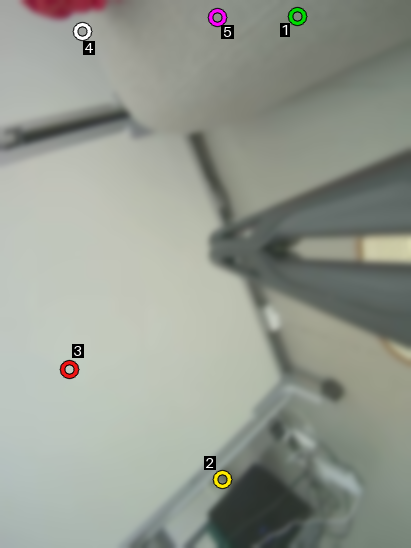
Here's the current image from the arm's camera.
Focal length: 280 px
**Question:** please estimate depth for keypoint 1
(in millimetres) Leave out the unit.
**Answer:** 192

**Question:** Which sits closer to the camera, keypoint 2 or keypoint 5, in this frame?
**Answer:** keypoint 5

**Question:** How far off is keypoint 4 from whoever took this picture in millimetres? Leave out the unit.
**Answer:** 599

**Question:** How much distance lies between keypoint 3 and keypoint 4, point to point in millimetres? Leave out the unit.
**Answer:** 803

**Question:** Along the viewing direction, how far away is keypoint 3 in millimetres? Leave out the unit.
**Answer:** 661

